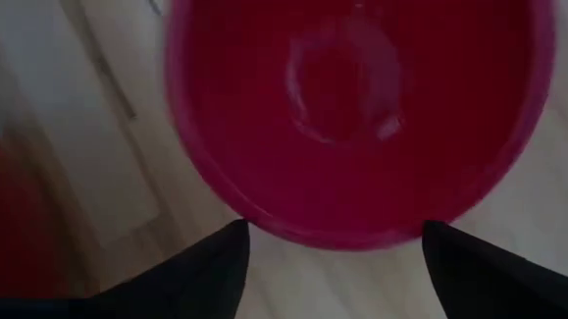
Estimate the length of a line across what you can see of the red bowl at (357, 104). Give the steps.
True size ~ 11.5 cm
Opposite edges: (177, 125), (535, 125)
Size in the image = 535 - 177 = 358 px
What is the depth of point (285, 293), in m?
0.151
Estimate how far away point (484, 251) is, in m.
0.079
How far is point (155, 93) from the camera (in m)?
0.161
